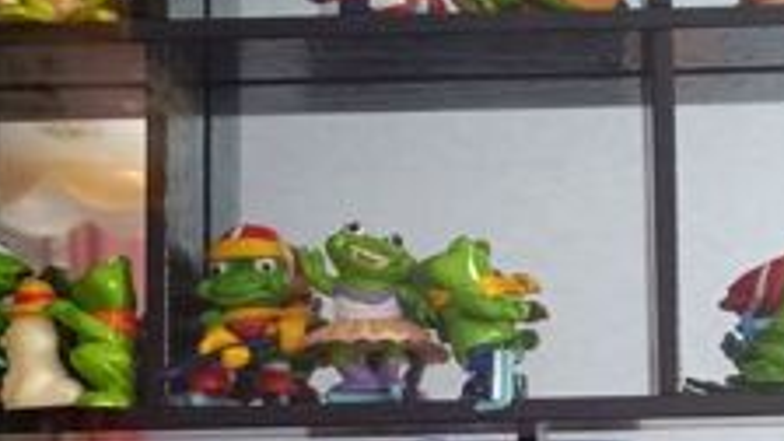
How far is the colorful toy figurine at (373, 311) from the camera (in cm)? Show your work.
Edges: (355, 224), (355, 399)
Real span: about 3.9 cm
Apparent span = 399 - 224 = 175 px
Focal length: about 1550 px
Depth = focal length * real span / apparent span = 1550 * 3.9 / 175 = 34.5 cm
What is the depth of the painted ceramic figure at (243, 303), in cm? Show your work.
Edges: (251, 224), (251, 403)
Real span: about 3.9 cm
Apparent span = 403 - 224 = 179 px
Depth = focal length * real span / apparent span = 1550 * 3.9 / 179 = 33.8 cm
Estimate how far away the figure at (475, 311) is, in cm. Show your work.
Edges: (447, 243), (524, 394)
Real span: about 3.7 cm
Apparent span = sqrt((524 - 447)^2 + (394 - 243)^2) = 169 px
Depth = focal length * real span / apparent span = 1550 * 3.7 / 169 = 33.9 cm
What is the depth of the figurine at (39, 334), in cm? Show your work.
Edges: (41, 275), (40, 411)
Real span: about 3.0 cm
Apparent span = sqrt((41 - 40)^2 + (411 - 275)^2) = 136 px
Depth = focal length * real span / apparent span = 1550 * 3.0 / 136 = 34.2 cm
